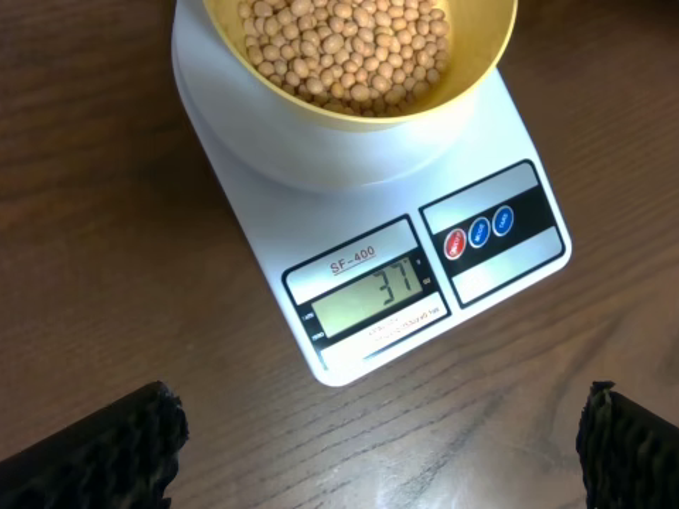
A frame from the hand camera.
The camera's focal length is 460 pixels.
For alignment with the bowl seen at (485, 41), is a left correction of the hand required? -> No
Give the distance from the end effector fingertips to the white scale seen at (393, 249). [mm] -> 134
Are the gripper fingertips closer than 62 millimetres to the display seen at (388, 284)? -> No
How much further along its pointing direction must the tool tip go to reach the level of the bowl seen at (485, 41) (mm)? -> 137
